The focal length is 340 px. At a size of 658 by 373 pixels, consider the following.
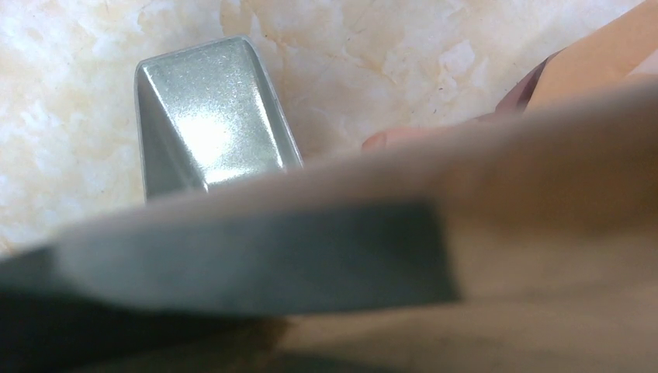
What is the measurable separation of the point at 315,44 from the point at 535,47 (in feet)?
0.356

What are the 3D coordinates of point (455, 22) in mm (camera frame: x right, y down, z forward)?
(62, -81, 163)

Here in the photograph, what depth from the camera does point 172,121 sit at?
0.436 ft

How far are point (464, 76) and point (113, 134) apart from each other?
18.6 cm

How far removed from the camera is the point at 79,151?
182mm

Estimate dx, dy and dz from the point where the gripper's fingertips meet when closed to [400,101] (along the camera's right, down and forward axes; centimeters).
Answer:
(4.0, -6.5, 2.1)

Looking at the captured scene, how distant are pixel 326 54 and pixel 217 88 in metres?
0.061

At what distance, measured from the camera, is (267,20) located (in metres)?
0.167

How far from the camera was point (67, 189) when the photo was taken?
0.607 ft

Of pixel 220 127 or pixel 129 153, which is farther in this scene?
pixel 129 153

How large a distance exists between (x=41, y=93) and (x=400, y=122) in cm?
19.2

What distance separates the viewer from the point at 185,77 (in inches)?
5.30

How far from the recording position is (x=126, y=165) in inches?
7.15

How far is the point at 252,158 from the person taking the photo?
13.7 centimetres

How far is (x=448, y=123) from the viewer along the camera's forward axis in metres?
0.171

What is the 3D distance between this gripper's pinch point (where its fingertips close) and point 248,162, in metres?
0.044

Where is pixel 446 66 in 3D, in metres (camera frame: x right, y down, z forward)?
(0.059, -0.061, 0.167)

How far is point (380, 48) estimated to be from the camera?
0.547 feet

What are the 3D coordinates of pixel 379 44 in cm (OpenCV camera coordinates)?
(2.5, -7.2, 16.7)

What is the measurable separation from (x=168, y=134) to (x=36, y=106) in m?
0.106

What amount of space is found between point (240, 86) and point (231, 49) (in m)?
0.016

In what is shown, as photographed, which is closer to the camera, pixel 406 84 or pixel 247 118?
pixel 247 118

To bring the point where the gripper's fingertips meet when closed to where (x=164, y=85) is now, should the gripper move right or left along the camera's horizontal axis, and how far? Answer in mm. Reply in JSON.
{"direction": "left", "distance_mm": 62}

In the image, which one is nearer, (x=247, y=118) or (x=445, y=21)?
(x=247, y=118)
